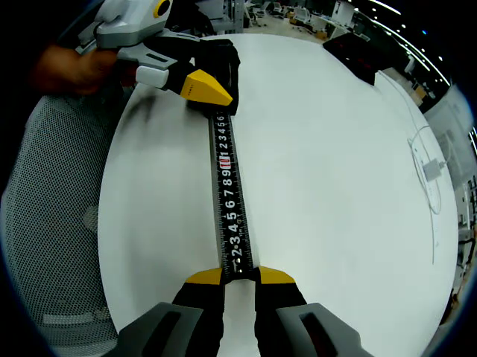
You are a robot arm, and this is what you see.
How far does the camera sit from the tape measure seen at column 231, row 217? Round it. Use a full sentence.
The tape measure seen at column 231, row 217 lies at roughly 12 centimetres from the camera.
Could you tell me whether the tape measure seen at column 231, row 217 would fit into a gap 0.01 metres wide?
Nope.
